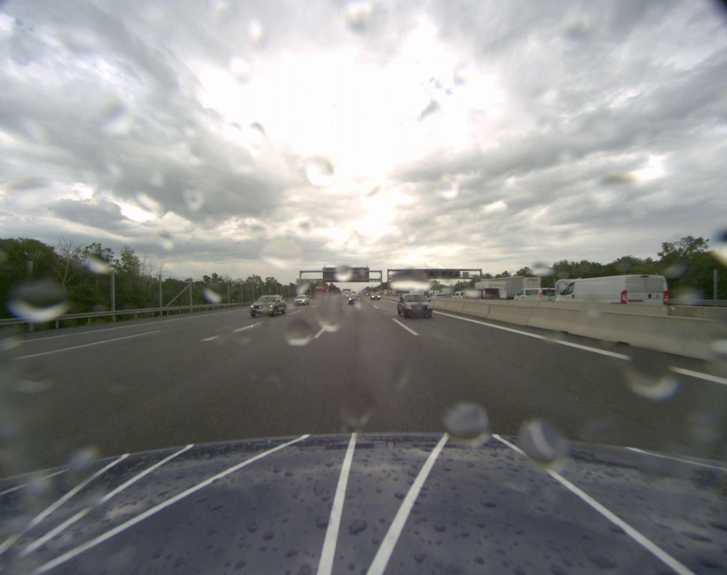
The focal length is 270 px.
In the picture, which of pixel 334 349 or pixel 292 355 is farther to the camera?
pixel 334 349

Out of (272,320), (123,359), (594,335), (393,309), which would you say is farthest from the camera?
(393,309)

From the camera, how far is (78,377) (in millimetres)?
5702

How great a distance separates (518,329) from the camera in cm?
1079

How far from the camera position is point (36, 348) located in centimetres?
936

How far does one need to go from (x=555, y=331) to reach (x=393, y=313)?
1075 centimetres

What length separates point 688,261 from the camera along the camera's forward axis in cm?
6344

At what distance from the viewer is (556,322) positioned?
9.74 m

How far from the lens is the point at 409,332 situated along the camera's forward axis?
412 inches

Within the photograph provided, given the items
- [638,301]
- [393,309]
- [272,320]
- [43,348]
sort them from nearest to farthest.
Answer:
[43,348], [638,301], [272,320], [393,309]

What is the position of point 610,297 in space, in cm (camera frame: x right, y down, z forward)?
(1209, 51, 1382)

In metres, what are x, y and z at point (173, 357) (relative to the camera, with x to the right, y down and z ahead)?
(-5.35, 1.97, 7.47)

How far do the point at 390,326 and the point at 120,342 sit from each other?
10.9 metres

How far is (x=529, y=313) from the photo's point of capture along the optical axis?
11279 millimetres

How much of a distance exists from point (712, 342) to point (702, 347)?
0.19 m

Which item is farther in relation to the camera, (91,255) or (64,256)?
(91,255)

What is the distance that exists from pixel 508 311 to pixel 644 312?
4.71m

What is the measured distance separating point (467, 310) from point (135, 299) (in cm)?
7454

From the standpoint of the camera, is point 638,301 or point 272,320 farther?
point 272,320

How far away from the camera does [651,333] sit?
21.9 feet

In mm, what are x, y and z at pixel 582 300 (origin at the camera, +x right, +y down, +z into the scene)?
(12055, 744, 15534)

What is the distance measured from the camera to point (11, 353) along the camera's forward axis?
28.1ft

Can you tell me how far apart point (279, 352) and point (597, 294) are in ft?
52.7
